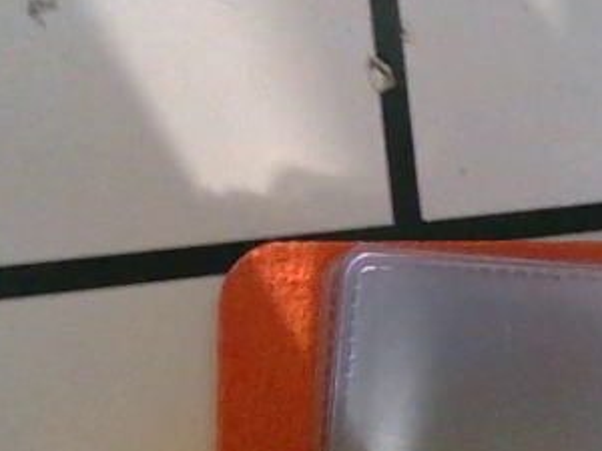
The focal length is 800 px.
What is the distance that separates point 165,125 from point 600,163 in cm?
5.8

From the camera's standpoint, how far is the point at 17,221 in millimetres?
91

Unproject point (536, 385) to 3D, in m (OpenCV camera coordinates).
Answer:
(0.029, 0.020, 0.096)

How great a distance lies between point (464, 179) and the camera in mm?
102

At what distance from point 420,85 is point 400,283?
26 millimetres

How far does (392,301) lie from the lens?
95 millimetres

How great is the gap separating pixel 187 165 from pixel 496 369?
4.5cm

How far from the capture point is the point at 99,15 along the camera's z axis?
0.094 m

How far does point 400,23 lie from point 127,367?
0.178 feet

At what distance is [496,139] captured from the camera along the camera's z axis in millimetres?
103

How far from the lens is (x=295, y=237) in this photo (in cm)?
9.7

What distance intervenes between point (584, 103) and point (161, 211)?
5.8cm

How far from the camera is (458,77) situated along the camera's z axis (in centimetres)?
10.2

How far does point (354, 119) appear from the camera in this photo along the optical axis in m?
0.099

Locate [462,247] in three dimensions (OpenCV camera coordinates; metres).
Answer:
(0.021, 0.003, 0.101)

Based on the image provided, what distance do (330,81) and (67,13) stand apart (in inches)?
1.27

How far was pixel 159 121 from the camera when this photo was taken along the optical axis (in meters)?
0.095

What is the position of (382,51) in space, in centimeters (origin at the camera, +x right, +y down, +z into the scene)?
(1.0, -2.2, 10.0)
